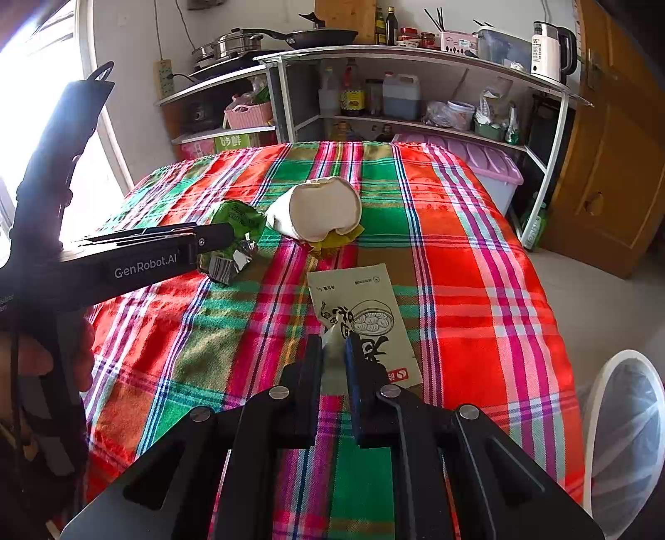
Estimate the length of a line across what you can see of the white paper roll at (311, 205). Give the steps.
Physical size ≈ 3.9 cm
Opposite edges: (304, 182), (322, 241)
Size in pixels = √((322 - 304)² + (241 - 182)²) = 62 px
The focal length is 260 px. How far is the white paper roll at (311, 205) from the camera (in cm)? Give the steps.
Distance = focal length · physical size / size in pixels = 260 · 3.9 / 62 = 16.4 cm
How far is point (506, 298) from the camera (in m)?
0.150
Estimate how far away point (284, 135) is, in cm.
88.2
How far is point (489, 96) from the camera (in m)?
0.633
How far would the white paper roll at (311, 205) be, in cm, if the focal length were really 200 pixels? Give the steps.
Distance = focal length · physical size / size in pixels = 200 · 3.9 / 62 = 12.6 cm
